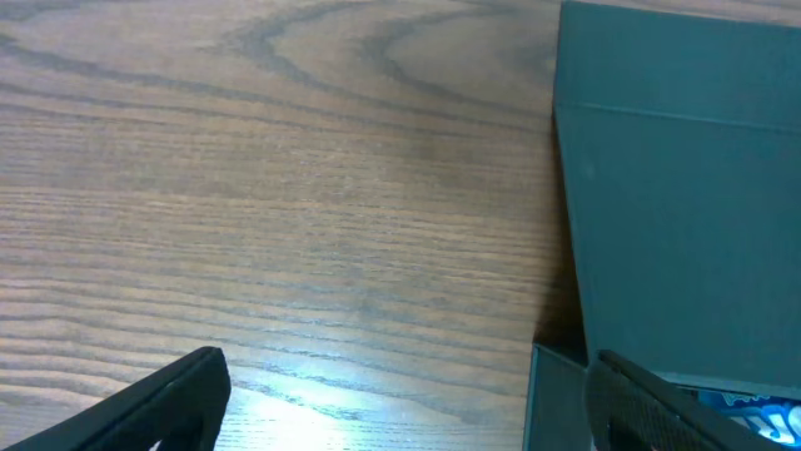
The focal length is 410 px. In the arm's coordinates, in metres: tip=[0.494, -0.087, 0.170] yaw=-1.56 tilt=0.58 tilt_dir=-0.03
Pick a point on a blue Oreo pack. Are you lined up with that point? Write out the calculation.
Blue Oreo pack: pixel (769, 414)
Going straight down, the gripper lands at: (394, 310)
Error right in the picture ≈ 0.209 m
Error up in the picture ≈ -0.052 m
Picture right, in the arm's axes = (cos(yaw), sin(yaw)) = (cos(-1.56), sin(-1.56)) = (0.011, -1.000)
Picture up, in the arm's axes = (-sin(yaw), cos(yaw)) = (1.000, 0.011)
Move = error right × picture right + error up × picture up = 0.209 × (0.011, -1.000) + (-0.052) × (1.000, 0.011) = (-0.050, -0.210) m
Target = tip + move = (0.494, -0.087) + (-0.050, -0.210) = (0.444, -0.297) m
Distance to move = √((-0.050)² + (-0.210)²) = 0.216 m
Lined up (within 0.02 m)? 0.216 ≥ 0.02, so no
